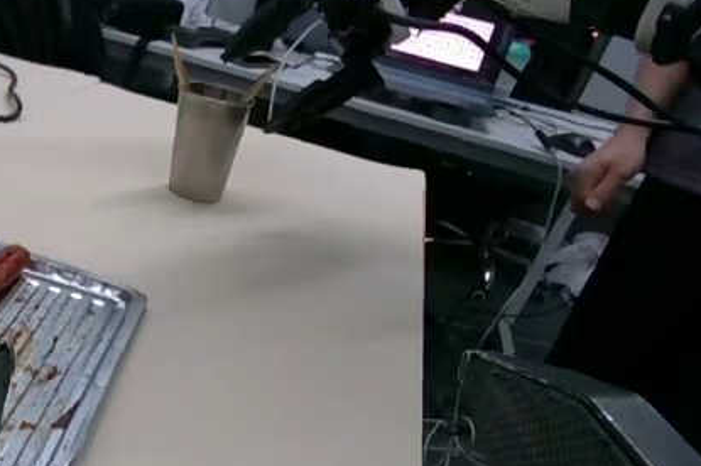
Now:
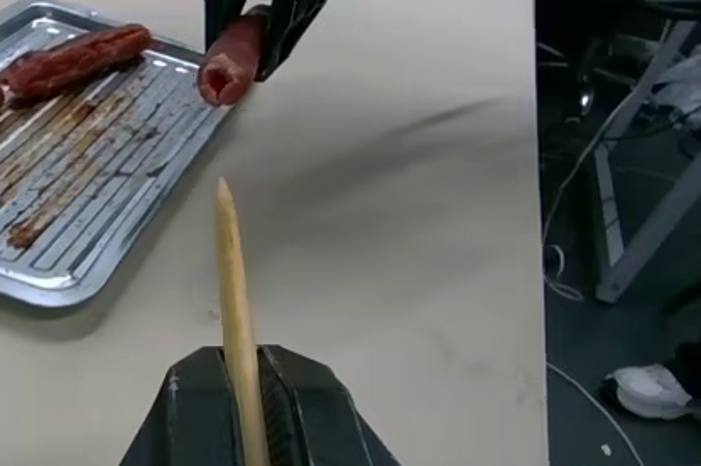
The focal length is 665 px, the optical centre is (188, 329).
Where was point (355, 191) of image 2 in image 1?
[247, 443]
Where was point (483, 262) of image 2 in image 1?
out of view
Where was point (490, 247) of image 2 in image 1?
out of view
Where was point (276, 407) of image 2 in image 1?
on the gripper
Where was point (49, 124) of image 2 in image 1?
out of view
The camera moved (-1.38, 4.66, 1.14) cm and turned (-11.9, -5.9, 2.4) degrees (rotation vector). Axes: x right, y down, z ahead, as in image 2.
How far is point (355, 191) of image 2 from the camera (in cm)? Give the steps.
Match in image 1: (247, 443)
Lens distortion: small
Without the rotation = (247, 443) rotated by (11.9, 5.9, -2.4) degrees = (318, 300)
Shift in y = 300 − 191 = 109 px
Pixels from centre = 300 − 329 = -29 px
Depth = (focal length × move down − pixels from centre × move ahead) ÷ shift = (665 × 4.66 − (-29) × 1.14) ÷ 109 = (3098.9 − (-33.06)) ÷ 109 = 3131.96 ÷ 109 = 28.7 cm
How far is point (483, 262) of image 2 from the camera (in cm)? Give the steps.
Match in image 1: out of view, so can't triangulate
Estimated depth ≈ 25.4 cm
